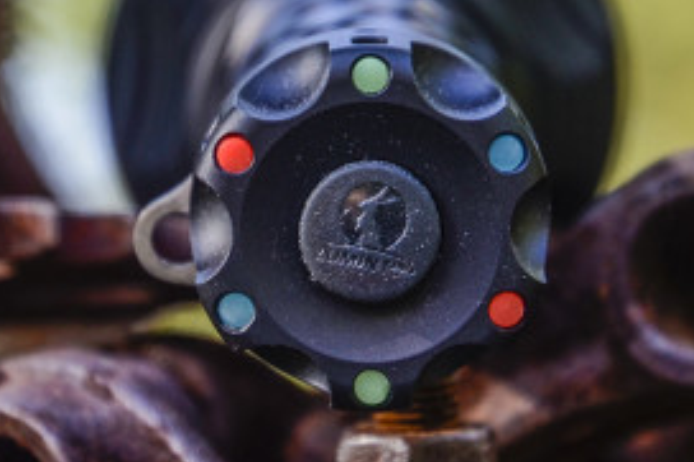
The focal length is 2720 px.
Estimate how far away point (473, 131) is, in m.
0.24
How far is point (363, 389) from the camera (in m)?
0.24
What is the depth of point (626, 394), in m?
0.28
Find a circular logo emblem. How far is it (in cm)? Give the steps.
Pixel: (368, 233)
Endpoints: (322, 287), (414, 177)
Apparent size = √((414 - 322)² + (287 - 177)²) = 143 px
True size ≈ 1.3 cm
Depth = focal length · true size / apparent size = 2720 · 1.3 / 143 = 24.7 cm
